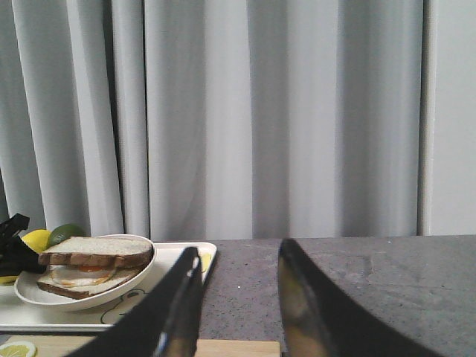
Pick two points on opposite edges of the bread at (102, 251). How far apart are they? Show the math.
True span ≈ 15.4 cm
Endpoints: (46, 250), (152, 253)
Span in the image = √((152 − 46)² + (253 − 250)²) = 106 px
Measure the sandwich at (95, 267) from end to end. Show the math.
True span ≈ 14.2 cm
Endpoints: (47, 266), (142, 269)
Span in the image = √((142 − 47)² + (269 − 266)²) = 95 px
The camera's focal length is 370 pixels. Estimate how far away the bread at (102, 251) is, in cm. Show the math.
Distance = focal length × true span / span in the image = 370 × 15.4 / 106 = 53.8 cm
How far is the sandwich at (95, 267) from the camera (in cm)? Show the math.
Distance = focal length × true span / span in the image = 370 × 14.2 / 95 = 55.3 cm
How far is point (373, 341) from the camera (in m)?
0.062
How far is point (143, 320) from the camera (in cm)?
7.3
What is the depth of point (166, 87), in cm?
72.6
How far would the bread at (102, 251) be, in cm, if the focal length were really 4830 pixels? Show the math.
Distance = focal length × true span / span in the image = 4830 × 15.4 / 106 = 701.7 cm
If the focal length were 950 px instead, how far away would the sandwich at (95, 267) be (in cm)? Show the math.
Distance = focal length × true span / span in the image = 950 × 14.2 / 95 = 142.0 cm
